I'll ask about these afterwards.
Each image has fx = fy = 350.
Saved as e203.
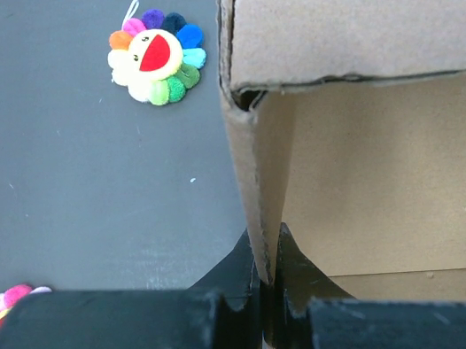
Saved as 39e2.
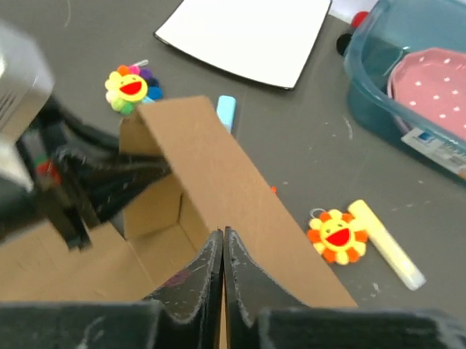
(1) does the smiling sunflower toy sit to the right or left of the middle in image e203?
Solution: left
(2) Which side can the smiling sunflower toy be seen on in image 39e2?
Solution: right
